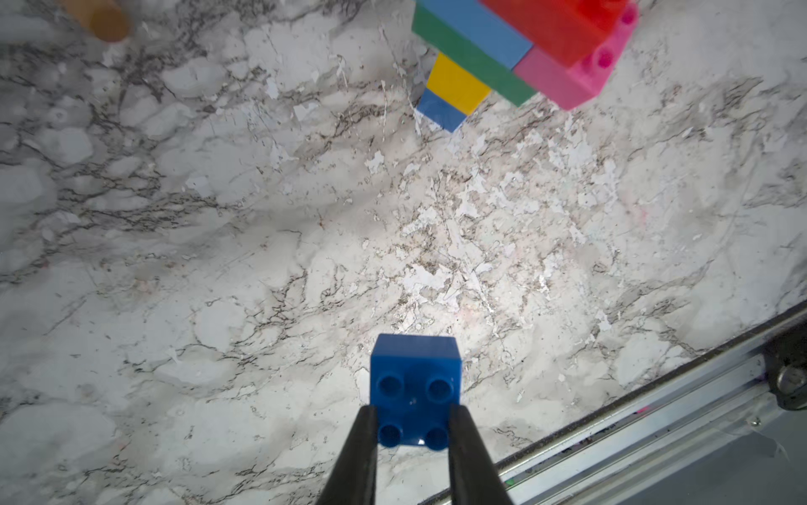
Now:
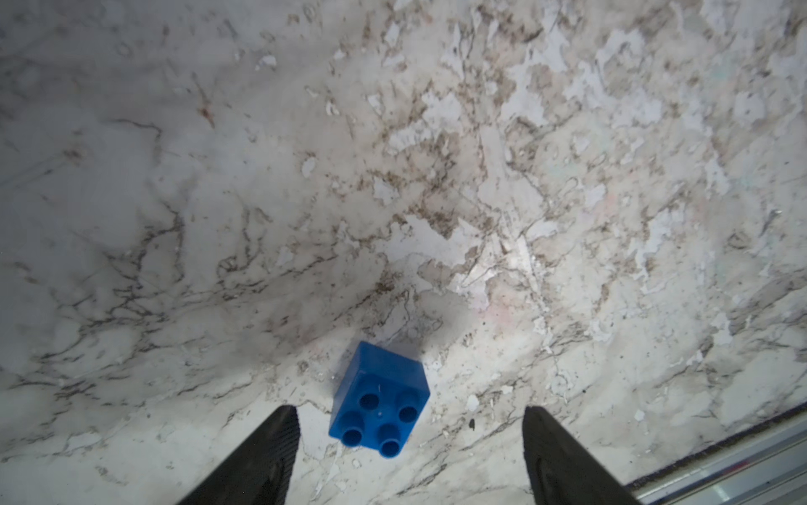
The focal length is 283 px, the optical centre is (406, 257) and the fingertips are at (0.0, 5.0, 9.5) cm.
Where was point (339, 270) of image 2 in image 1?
[379, 293]
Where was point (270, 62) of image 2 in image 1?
[349, 201]
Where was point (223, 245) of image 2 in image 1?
[324, 283]
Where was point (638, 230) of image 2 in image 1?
[538, 265]
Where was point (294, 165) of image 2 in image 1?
[359, 244]
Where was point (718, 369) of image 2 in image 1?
[607, 346]
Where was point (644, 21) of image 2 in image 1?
[521, 167]
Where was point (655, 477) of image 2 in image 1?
[581, 423]
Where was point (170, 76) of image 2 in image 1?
[307, 210]
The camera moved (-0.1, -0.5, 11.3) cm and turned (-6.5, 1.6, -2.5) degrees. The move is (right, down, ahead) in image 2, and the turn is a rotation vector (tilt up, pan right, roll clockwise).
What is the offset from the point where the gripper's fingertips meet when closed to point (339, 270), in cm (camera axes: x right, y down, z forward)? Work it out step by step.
Same point in image 1: (379, 293)
Lens distortion: small
Corrected for the turn = (379, 293) rotated by (6.5, -1.6, 2.5) degrees = (370, 259)
Shift in x = 370 - 339 = 31 px
Pixels from centre = 370 - 406 = -36 px
Depth = (focal length * move right - pixels from centre * move ahead) / shift = (283 * (-0.1) - (-36) * 11.3) / 31 = (-28.3 - (-406.8)) / 31 = 378.5 / 31 = 12.2 cm
Right of the camera = (x - centre x) * depth / focal length = (339 - 406) * 12.2 / 283 = -2.9 cm
Down from the camera = (y - centre y) * depth / focal length = (270 - 257) * 12.2 / 283 = 0.6 cm
From the fingertips = (right, down, depth) - fingertips = (-2.9, 0.6, 12.2) - (0.0, 5.0, 9.5) = (-2.9, -4.4, 2.7) cm
Would the fingertips close on that exact spot? no
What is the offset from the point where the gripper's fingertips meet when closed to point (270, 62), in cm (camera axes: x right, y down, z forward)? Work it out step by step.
Same point in image 1: (349, 201)
Lens distortion: small
Corrected for the turn = (349, 201) rotated by (6.5, -1.6, 2.5) degrees = (342, 164)
Shift in y = 164 - 62 = 102 px
Pixels from centre = 164 - 257 = -93 px
Depth = (focal length * move down - pixels from centre * move ahead) / shift = (283 * (-0.5) - (-93) * 11.3) / 102 = (-141.5 - (-1050.9)) / 102 = 909.4 / 102 = 8.9 cm
Right of the camera ≈ -4.3 cm
Down from the camera ≈ -5.8 cm
From the fingertips = (right, down, depth) - fingertips = (-4.3, -5.8, 8.9) - (0.0, 5.0, 9.5) = (-4.3, -10.8, -0.6) cm
Would the fingertips close on that exact spot? no
